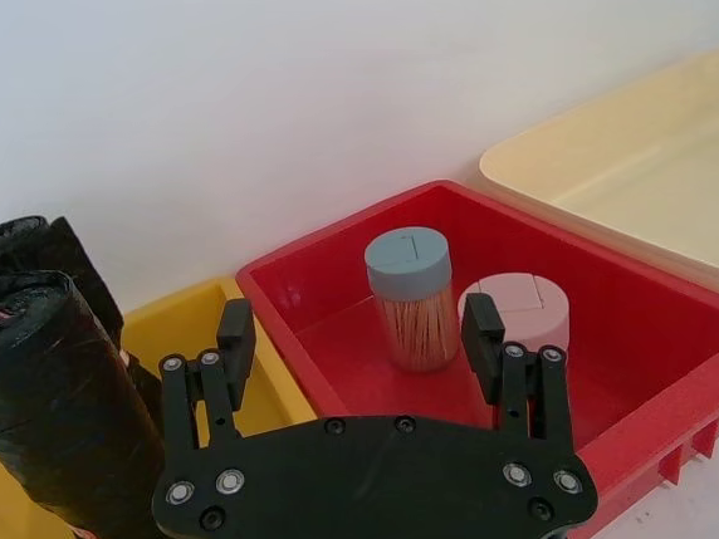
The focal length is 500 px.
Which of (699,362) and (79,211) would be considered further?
(79,211)

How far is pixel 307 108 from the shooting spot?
1.100 feet

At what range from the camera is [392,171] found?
388mm

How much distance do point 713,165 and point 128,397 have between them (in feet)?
1.721

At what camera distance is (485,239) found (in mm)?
361

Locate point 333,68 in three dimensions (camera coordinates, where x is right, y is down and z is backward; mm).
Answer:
(-18, -137, -334)

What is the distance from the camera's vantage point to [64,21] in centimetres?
24.9

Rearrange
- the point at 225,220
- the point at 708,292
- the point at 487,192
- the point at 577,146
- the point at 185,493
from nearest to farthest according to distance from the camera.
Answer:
the point at 185,493
the point at 708,292
the point at 225,220
the point at 487,192
the point at 577,146

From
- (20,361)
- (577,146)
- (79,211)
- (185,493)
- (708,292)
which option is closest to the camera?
(185,493)

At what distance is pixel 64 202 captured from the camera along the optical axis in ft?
0.915

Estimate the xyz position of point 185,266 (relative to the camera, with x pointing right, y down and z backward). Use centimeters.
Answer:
(-11.7, -0.2, -33.0)

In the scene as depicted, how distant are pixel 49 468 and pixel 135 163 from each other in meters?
0.183

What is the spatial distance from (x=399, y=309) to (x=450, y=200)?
0.131 m

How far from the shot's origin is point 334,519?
10.3 centimetres

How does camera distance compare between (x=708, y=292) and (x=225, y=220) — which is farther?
(x=225, y=220)

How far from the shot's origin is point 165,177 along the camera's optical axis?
0.992 ft

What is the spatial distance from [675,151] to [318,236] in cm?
38.4

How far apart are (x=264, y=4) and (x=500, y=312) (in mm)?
229

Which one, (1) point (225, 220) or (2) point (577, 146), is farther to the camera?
(2) point (577, 146)

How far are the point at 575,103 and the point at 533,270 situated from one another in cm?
21.7

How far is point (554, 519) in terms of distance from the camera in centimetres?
10.2

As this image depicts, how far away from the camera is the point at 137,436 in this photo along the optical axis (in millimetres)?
187

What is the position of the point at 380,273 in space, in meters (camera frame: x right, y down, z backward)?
(0.012, 0.002, -0.287)
